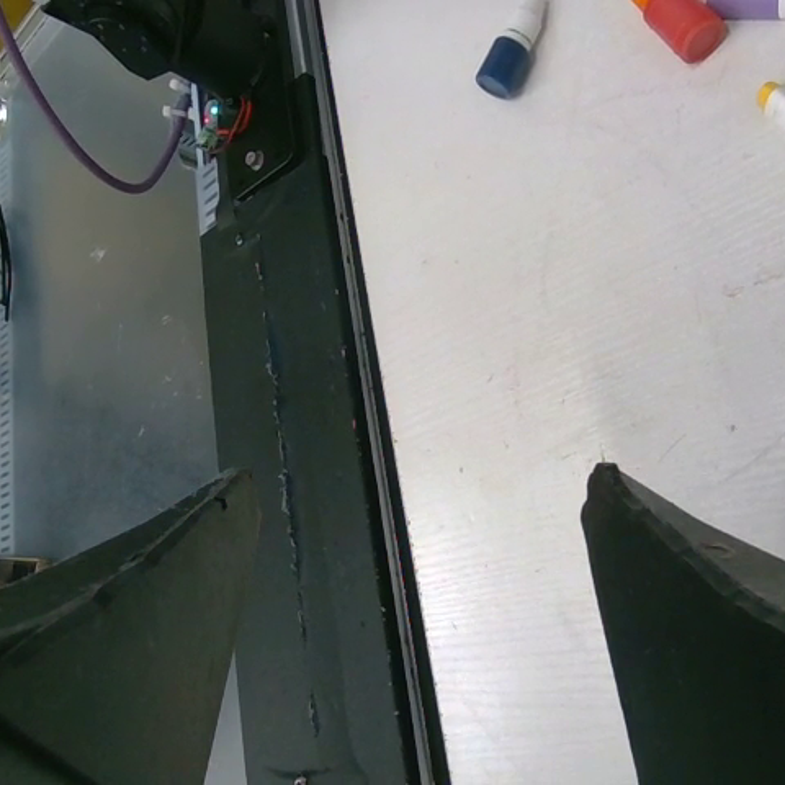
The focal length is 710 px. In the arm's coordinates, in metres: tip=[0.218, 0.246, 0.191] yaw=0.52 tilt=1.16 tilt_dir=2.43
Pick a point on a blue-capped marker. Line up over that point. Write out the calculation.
Blue-capped marker: at (504, 69)
Going straight down, the gripper lands at: (691, 496)
Offset right in the picture ≈ -0.072 m
Offset up in the picture ≈ 0.213 m
Picture right, in the arm's axes = (cos(yaw), sin(yaw)) = (cos(0.52), sin(0.52)) = (0.868, 0.497)
Picture up, in the arm's axes = (-sin(yaw), cos(yaw)) = (-0.497, 0.868)
Move = offset right × picture right + offset up × picture up = -0.072 × (0.868, 0.497) + 0.213 × (-0.497, 0.868) = (-0.168, 0.149) m
Goal = tip + move = (0.218, 0.246) + (-0.168, 0.149) = (0.050, 0.395) m
Distance to move = √((-0.168)² + 0.149²) = 0.225 m
Lined up already (within 0.02 m)? 0.225 ≥ 0.02, so no
